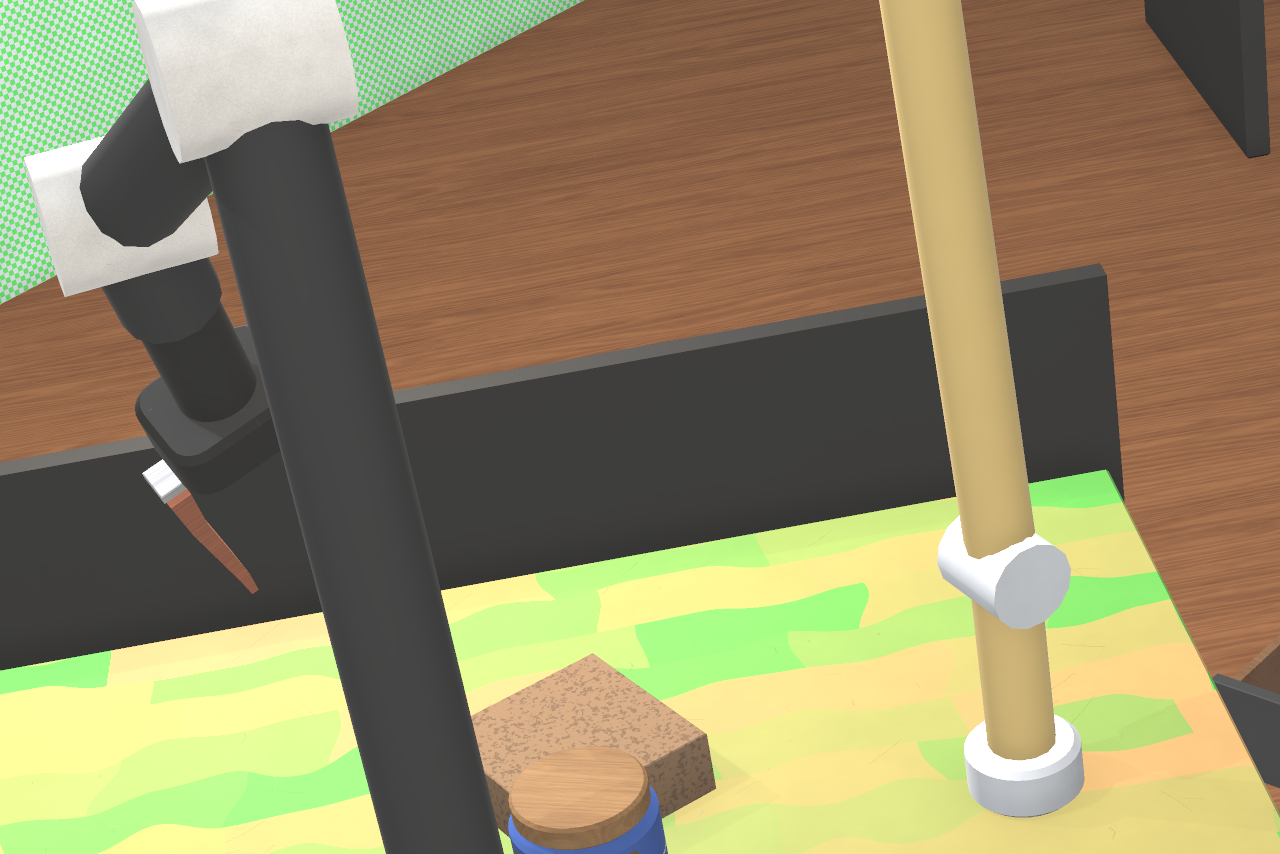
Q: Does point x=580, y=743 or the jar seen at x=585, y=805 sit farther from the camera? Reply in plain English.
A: My answer is point x=580, y=743.
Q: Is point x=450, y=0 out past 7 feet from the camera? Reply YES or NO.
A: YES
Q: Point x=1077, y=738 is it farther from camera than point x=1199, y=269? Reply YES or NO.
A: NO
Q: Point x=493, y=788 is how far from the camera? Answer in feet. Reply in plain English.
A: It's about 5.6 feet away.
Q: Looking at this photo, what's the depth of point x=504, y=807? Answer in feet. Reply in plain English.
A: Roughly 5.6 feet.
